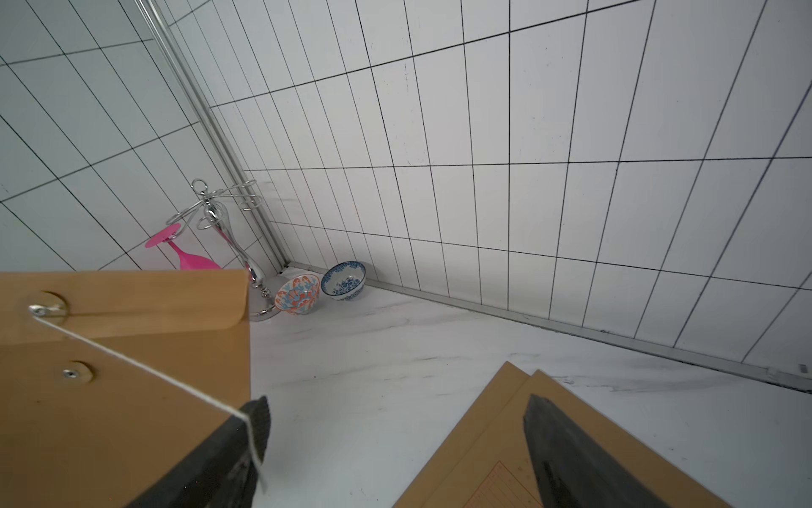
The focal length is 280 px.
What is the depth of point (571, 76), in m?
0.326
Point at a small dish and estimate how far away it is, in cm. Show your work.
Pixel: (342, 281)
Endpoints: (321, 279), (364, 281)
Span in pixels = √((364 - 321)² + (281 - 279)²) = 43 px
Physical span ≈ 11.2 cm
Depth = focal length · physical span / span in pixels = 280 · 11.2 / 43 = 72.9 cm
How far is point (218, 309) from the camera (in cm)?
22.4
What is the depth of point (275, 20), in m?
0.497
